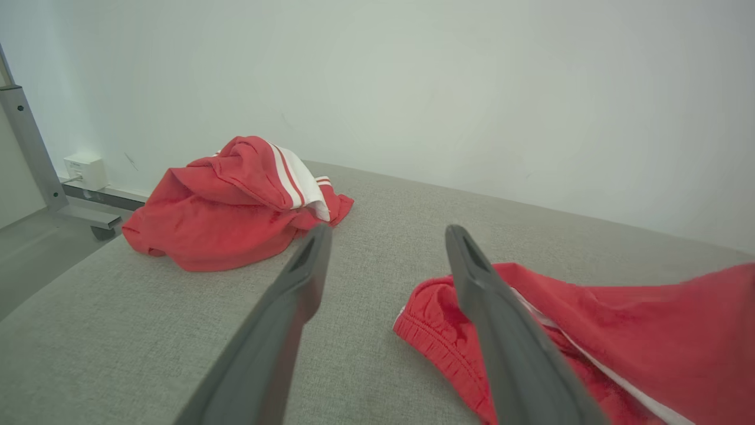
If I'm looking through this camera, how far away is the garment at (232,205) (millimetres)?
244
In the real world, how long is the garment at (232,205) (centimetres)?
17.7
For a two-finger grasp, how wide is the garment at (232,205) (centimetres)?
9.8
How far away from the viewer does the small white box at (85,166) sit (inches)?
30.4
